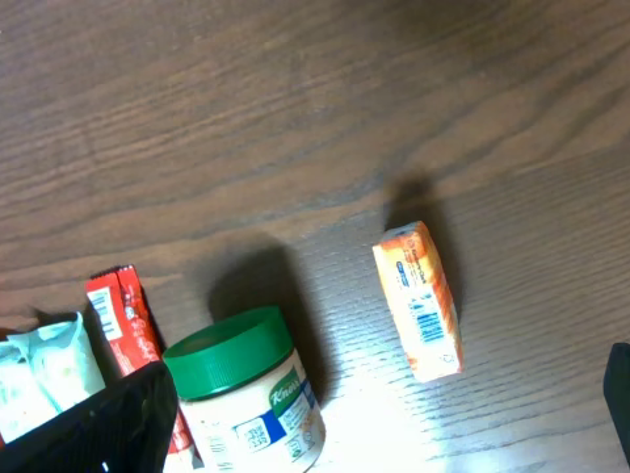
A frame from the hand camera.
How far must the end effector travel sideways and vertically to aim directly at the jar?
A. left by 6.5 cm; down by 9.0 cm
B. right by 6.5 cm; up by 9.0 cm
C. left by 6.5 cm; up by 9.0 cm
D. right by 6.5 cm; down by 9.0 cm
A

Identify the one nearer the gripper fingertips: the slim red stick packet at <113, 288> or the orange box at <411, 271>.
A. the slim red stick packet
B. the orange box
B

Is the gripper going to be short of the jar even after moving 4.1 cm in the direction it points?
A. No
B. Yes
B

